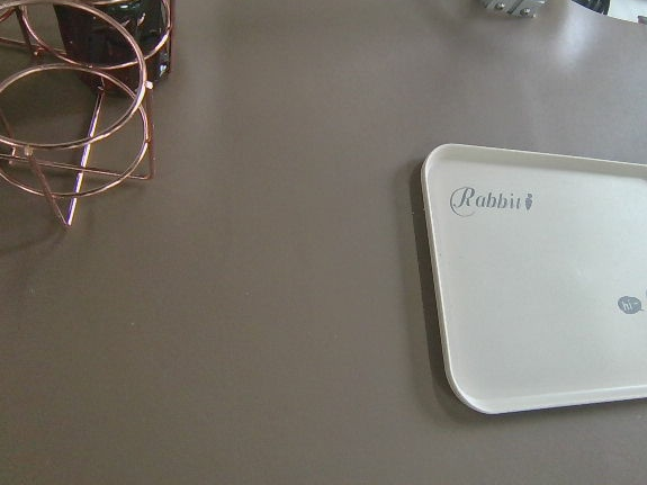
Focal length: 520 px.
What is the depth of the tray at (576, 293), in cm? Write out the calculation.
Physical size ≈ 22.1 cm
Edge pixels: (561, 156), (588, 402)
Size in the image = sqrt((588 - 561)^2 + (402 - 156)^2) = 247 px
Depth = focal length * physical size / size in the image = 520 * 22.1 / 247 = 46.5 cm
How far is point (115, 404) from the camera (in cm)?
31.0
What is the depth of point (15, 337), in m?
0.304
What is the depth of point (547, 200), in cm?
48.3
